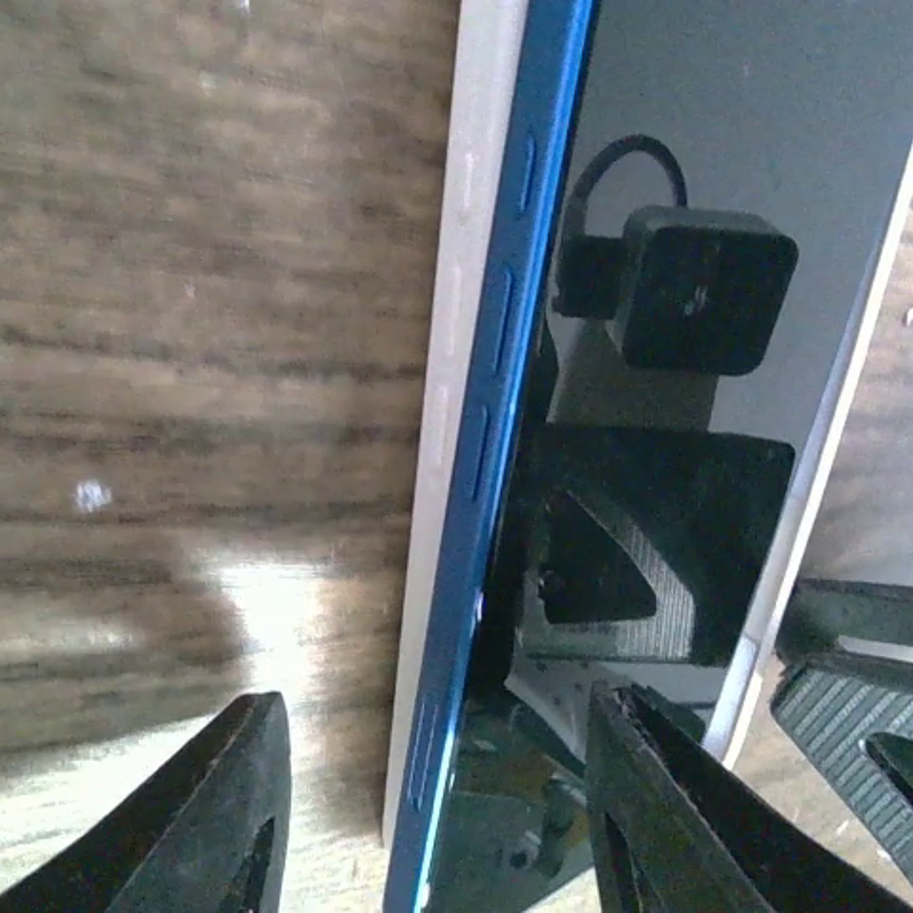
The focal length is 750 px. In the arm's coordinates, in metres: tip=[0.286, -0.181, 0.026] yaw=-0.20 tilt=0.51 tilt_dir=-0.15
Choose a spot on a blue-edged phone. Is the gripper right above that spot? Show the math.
Blue-edged phone: pixel (712, 160)
Spot straight below the gripper: (414, 704)
Gap right in the image ~ 0.040 m
Gap up in the image ~ 0.067 m
Image right, in the arm's axes = (cos(yaw), sin(yaw)) = (cos(-0.20), sin(-0.20)) = (0.980, -0.199)
Image up, in the arm's axes = (-sin(yaw), cos(yaw)) = (0.199, 0.980)
Move = gap right * image right + gap up * image up = 0.040 * (0.980, -0.199) + 0.067 * (0.199, 0.980) = (0.053, 0.058) m
Goal = tip + move = (0.286, -0.181) + (0.053, 0.058) = (0.339, -0.123) m
Length of the move = sqrt(0.053**2 + 0.058**2) = 0.079 m
Lined up (within 0.02 m)? 0.079 >= 0.02, so no
